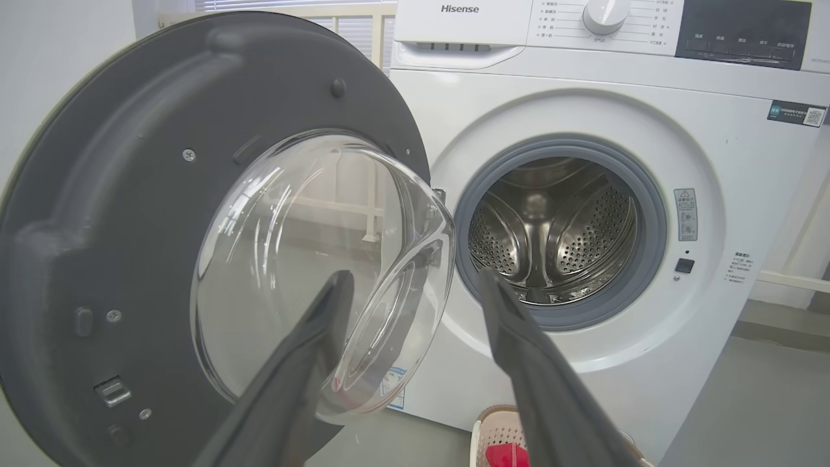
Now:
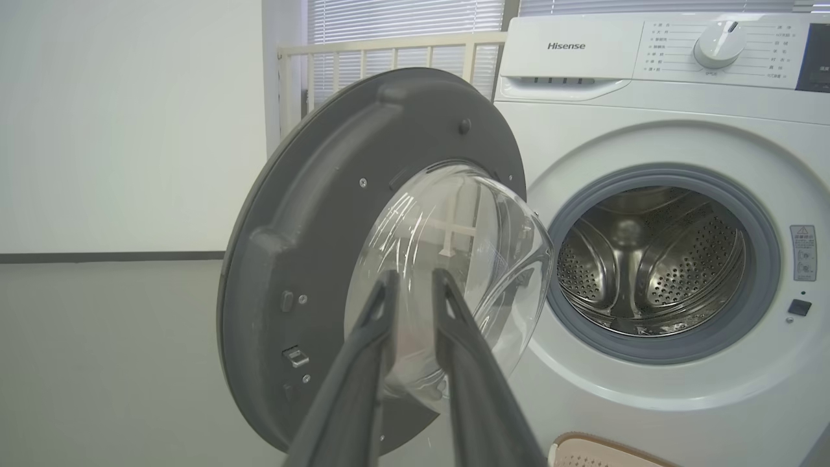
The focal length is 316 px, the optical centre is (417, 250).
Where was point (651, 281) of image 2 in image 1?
[559, 250]
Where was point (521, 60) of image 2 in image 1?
[415, 24]
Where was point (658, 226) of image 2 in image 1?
[562, 198]
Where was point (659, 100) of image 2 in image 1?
[553, 68]
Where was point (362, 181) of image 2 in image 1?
[187, 154]
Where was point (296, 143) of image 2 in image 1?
[74, 103]
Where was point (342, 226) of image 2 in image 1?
[164, 214]
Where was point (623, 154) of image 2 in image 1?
[523, 125]
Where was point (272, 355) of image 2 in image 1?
[75, 395]
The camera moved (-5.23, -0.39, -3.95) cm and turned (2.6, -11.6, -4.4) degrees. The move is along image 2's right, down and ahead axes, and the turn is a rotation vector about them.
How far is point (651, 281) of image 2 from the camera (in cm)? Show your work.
In image 1: (559, 250)
Lens distortion: small
Without the rotation = (559, 250) rotated by (-2.6, 11.6, 4.4) degrees = (644, 280)
Parallax in x = 644 − 651 = -7 px, too small to triangulate
Depth by eye ≈ 81.5 cm
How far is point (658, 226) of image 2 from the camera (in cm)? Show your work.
In image 1: (562, 198)
Lens distortion: small
Without the rotation = (562, 198) rotated by (-2.6, 11.6, 4.4) degrees = (651, 222)
Parallax in x = 651 − 658 = -7 px, too small to triangulate
Depth by eye ≈ 78.1 cm
